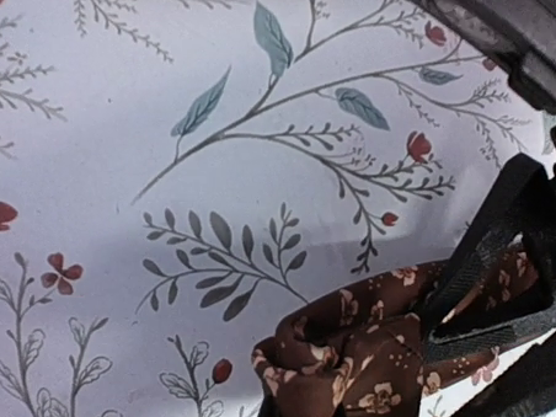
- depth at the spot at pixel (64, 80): 115 mm
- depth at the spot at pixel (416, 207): 146 mm
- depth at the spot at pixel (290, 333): 91 mm
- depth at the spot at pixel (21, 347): 104 mm
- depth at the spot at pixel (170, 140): 123 mm
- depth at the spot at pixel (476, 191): 156 mm
